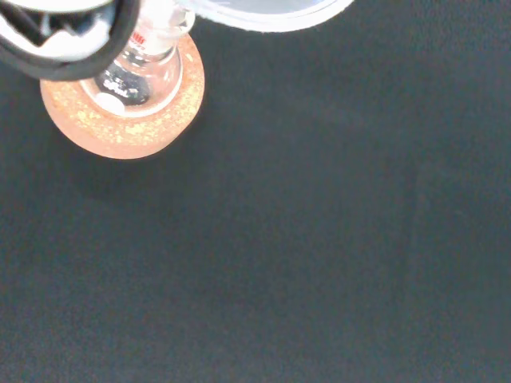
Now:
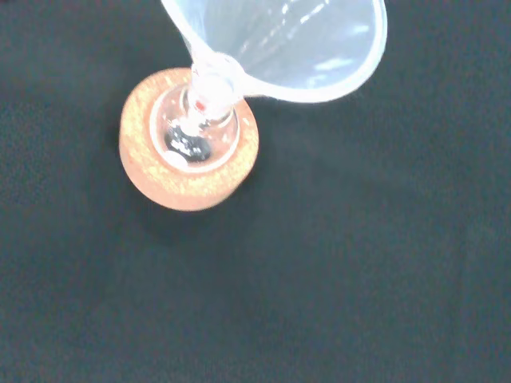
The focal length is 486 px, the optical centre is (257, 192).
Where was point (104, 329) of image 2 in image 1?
[37, 292]
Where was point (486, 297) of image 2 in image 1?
[434, 237]
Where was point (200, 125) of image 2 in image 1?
[137, 61]
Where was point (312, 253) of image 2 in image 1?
[264, 200]
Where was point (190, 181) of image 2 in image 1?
[127, 128]
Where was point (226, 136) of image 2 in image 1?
[167, 74]
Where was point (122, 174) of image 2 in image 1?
[47, 118]
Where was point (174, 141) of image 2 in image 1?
[107, 81]
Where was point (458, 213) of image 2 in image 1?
[410, 153]
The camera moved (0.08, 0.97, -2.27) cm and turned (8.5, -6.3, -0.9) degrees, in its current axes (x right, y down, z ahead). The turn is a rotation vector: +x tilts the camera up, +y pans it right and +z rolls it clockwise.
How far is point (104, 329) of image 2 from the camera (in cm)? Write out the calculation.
Match in image 1: (37, 292)
Lens distortion: small
With the camera's turn undone = (37, 292) rotated by (-8.5, 6.3, 0.9) degrees = (89, 361)
Shift in y = 361 - 329 = 32 px
Pixels from centre = 361 - 192 = 169 px
Depth = (focal length * move down - pixels from centre * move ahead) / shift = (486 * 0.97 - 169 * (-2.27)) / 32 = (471.42 - (-383.63)) / 32 = 855.05 / 32 = 26.7 cm
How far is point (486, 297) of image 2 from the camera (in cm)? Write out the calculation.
Match in image 1: (434, 237)
Lens distortion: small
With the camera's turn undone = (434, 237) rotated by (-8.5, 6.3, 0.9) degrees = (502, 319)
Shift in y = 319 - 297 = 22 px
Pixels from centre = 319 - 192 = 127 px
Depth = (focal length * move down - pixels from centre * move ahead) / shift = (486 * 0.97 - 127 * (-2.27)) / 22 = (471.42 - (-288.29)) / 22 = 759.71 / 22 = 34.5 cm
